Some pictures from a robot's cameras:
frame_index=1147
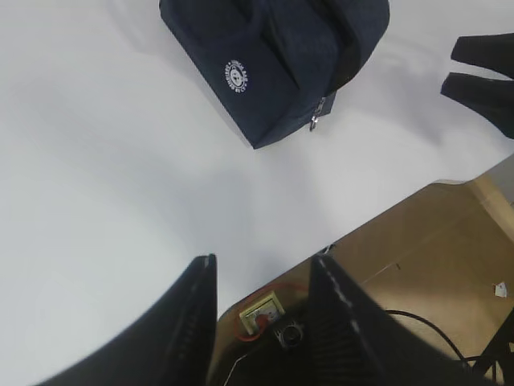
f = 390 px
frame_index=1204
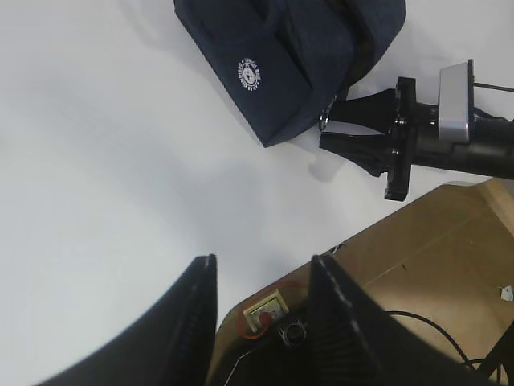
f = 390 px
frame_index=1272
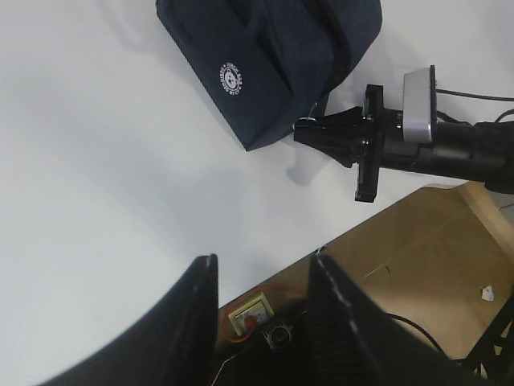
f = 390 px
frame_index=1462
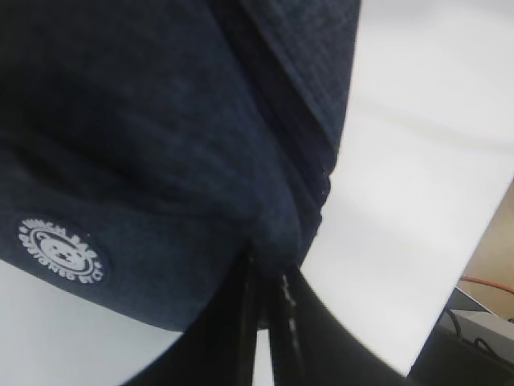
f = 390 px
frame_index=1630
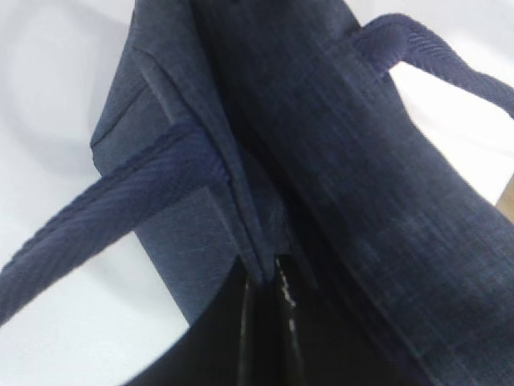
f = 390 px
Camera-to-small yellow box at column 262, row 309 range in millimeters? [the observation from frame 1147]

about 1159 millimeters

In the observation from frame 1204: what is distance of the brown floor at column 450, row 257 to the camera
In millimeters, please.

about 1310 millimeters

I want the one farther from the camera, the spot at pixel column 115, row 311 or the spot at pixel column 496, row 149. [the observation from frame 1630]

the spot at pixel column 496, row 149

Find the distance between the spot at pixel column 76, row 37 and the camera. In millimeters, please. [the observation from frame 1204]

about 489 millimeters

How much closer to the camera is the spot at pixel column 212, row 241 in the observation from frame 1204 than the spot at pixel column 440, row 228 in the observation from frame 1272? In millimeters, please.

916 millimeters

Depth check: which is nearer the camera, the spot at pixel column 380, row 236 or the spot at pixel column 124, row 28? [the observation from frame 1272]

the spot at pixel column 124, row 28

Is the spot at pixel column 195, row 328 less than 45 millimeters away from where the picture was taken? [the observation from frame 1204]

no

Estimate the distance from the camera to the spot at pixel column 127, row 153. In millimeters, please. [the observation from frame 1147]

about 460 millimeters

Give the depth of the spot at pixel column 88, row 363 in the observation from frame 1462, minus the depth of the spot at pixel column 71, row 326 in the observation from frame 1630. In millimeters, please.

-59 millimeters

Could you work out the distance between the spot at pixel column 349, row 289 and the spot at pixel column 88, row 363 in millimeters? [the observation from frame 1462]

about 141 millimeters

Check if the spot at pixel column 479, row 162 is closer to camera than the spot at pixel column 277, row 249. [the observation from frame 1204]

yes

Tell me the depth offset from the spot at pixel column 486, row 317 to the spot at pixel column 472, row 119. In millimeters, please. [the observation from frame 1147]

about -720 millimeters

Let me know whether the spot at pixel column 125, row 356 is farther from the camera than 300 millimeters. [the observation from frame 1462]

no

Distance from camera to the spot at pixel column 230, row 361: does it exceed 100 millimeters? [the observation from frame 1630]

no

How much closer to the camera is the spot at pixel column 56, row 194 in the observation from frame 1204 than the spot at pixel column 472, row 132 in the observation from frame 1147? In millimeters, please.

120 millimeters

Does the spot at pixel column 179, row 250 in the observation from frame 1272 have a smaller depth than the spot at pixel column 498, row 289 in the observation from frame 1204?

yes

